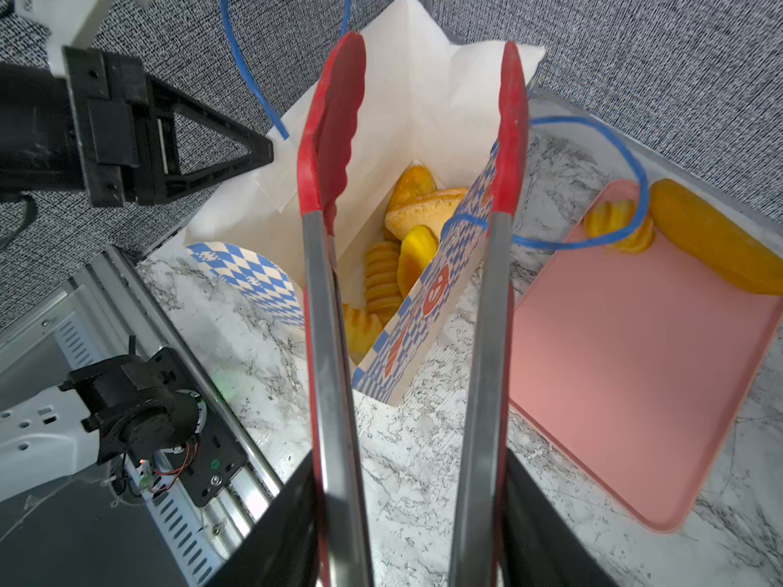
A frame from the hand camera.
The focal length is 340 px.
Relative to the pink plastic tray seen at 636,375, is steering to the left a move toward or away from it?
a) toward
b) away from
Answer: b) away from
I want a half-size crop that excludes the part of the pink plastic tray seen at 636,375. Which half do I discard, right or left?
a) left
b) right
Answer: b) right
